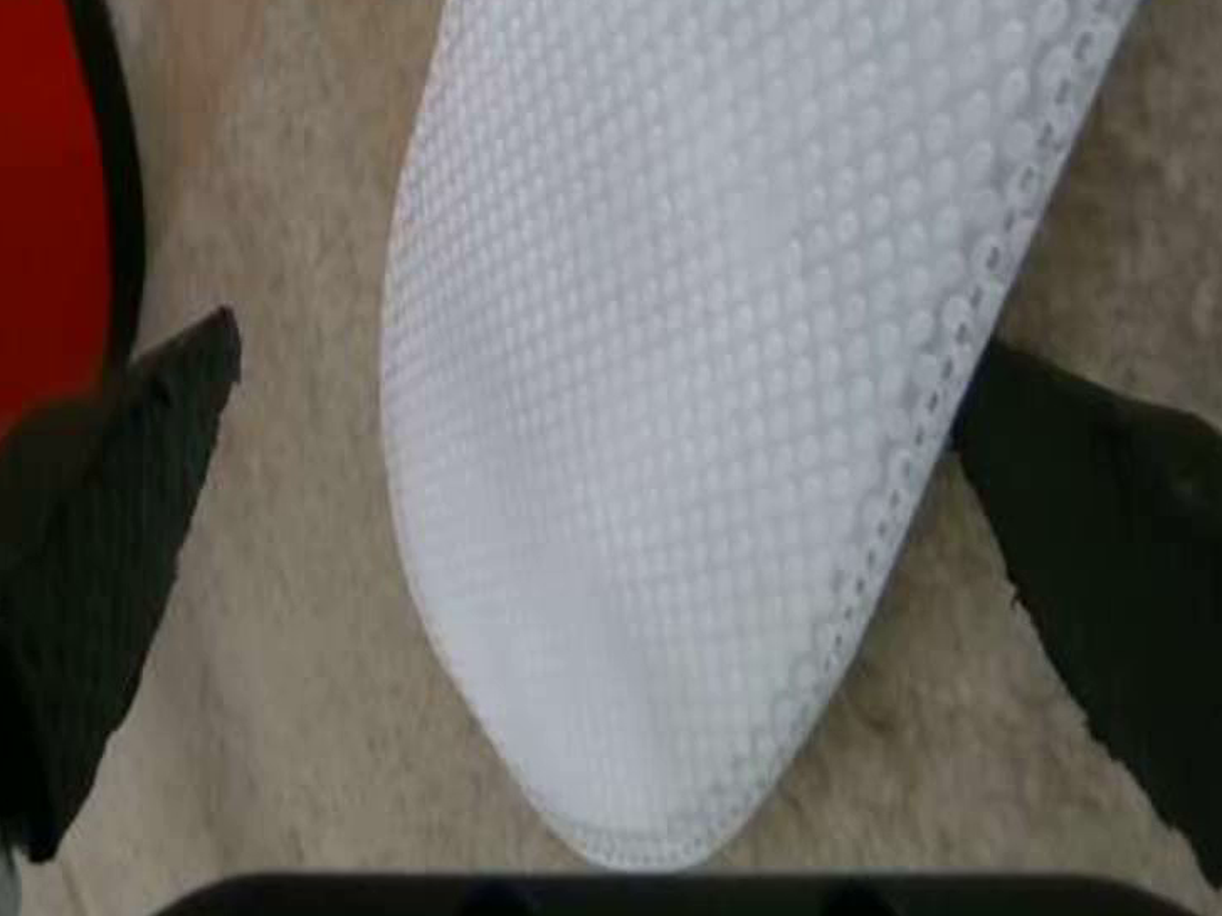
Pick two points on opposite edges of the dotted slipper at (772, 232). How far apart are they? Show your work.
Physical size ≈ 10.7 cm
Edges: (429, 81), (992, 329)
Size in the image = √((992 - 429)² + (329 - 81)²) = 615 px
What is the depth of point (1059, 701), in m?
0.11
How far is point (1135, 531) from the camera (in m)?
0.08
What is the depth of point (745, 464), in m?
0.13
